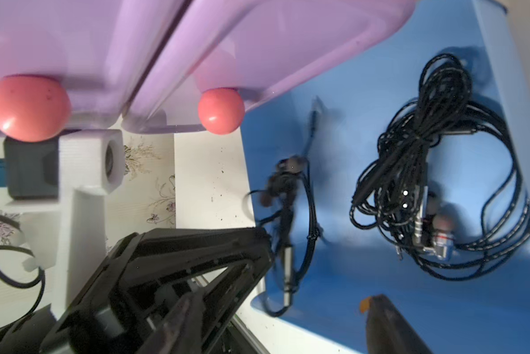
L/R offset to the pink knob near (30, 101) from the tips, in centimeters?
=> left by 8.5 centimeters
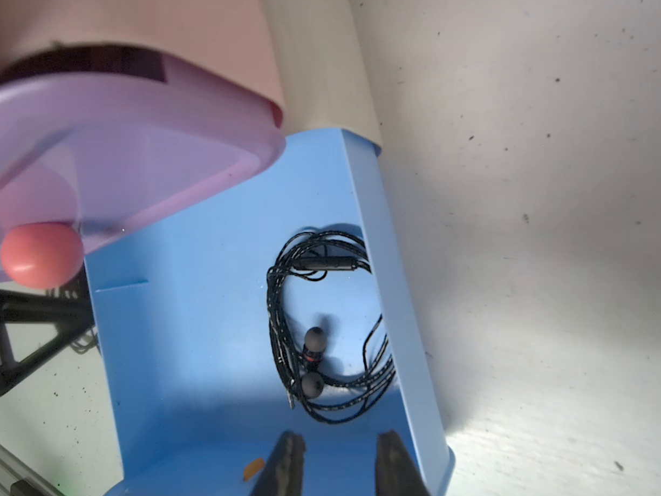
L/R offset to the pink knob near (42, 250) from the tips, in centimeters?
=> left by 10.0 centimeters
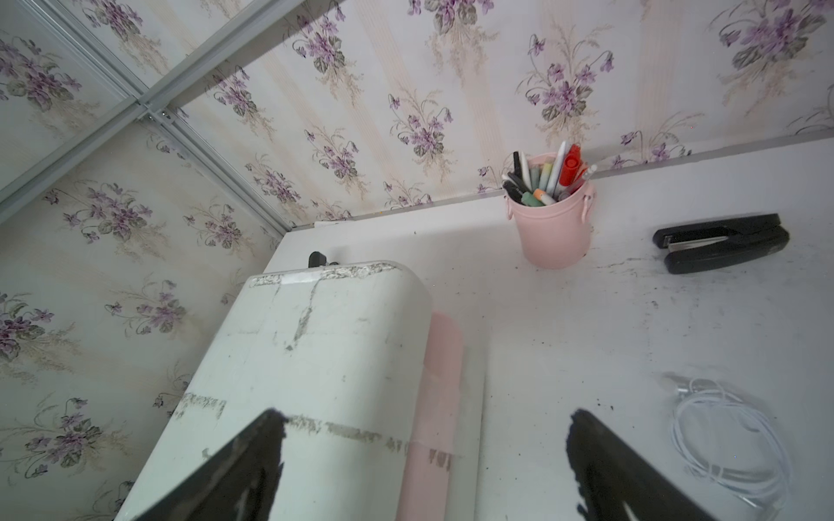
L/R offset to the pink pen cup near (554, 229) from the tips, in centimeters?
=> right by 16.3 centimeters
